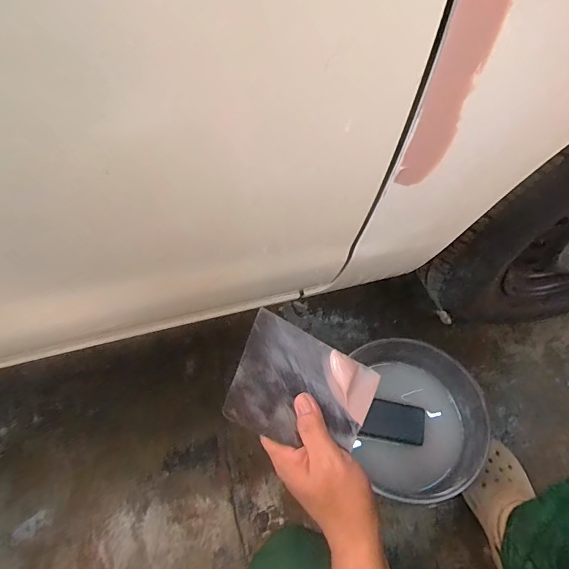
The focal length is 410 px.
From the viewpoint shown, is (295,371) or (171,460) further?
(171,460)

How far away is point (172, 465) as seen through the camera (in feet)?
2.60

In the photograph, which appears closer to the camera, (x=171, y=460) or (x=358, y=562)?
(x=358, y=562)

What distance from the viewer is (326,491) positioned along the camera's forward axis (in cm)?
32.0

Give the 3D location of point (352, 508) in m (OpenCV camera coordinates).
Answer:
(0.053, 0.176, 0.318)

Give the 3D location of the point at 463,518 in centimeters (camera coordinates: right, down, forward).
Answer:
(31.1, 40.6, 70.4)

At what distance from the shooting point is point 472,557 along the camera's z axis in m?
0.68

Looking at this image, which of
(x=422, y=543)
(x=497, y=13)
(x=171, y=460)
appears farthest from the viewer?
(x=171, y=460)

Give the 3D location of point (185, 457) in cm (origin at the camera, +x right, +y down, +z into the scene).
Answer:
(-19.6, 34.3, 80.2)

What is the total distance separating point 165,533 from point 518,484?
61.5 centimetres

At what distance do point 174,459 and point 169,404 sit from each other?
10.8 centimetres

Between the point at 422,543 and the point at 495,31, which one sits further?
the point at 422,543

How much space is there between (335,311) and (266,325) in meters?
0.60

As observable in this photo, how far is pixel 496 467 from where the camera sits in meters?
0.70

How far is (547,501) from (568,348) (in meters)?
0.43

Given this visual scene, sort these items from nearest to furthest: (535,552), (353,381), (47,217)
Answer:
(353,381)
(47,217)
(535,552)

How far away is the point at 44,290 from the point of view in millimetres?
429

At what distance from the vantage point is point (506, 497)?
25.94 inches

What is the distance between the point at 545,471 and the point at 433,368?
1.034 ft

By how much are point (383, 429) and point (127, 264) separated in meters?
0.44

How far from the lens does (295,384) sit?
1.176 ft

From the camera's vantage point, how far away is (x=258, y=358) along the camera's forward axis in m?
0.35

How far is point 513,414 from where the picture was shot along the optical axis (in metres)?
0.80
